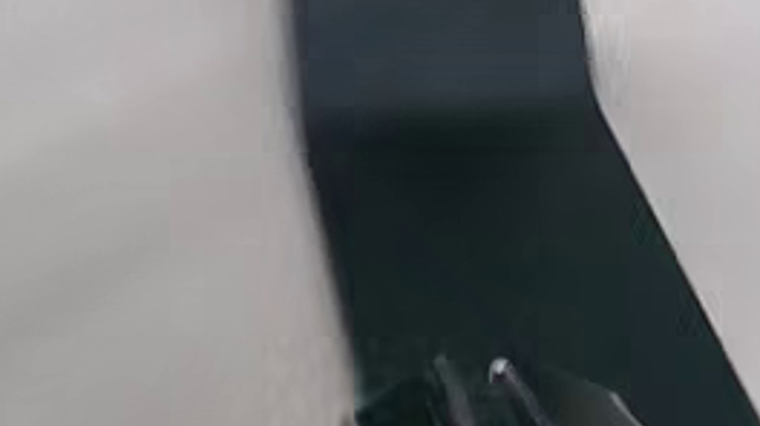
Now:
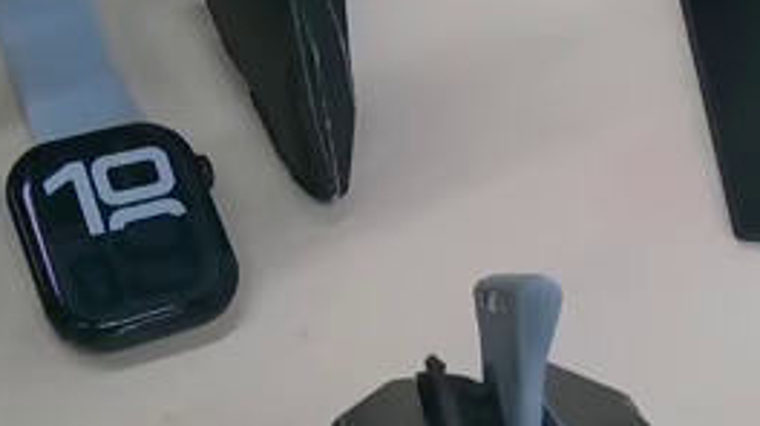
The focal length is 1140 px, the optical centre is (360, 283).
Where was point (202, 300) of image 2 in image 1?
out of view
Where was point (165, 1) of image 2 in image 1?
out of view
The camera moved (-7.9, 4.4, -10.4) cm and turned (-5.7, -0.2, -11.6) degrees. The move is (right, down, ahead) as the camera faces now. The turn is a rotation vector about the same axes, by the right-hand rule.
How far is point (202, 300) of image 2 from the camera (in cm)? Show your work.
Match in image 1: out of view, so can't triangulate
Depth: about 19.0 cm
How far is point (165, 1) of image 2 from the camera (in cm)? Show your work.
Match in image 1: out of view, so can't triangulate
Depth: about 23.3 cm
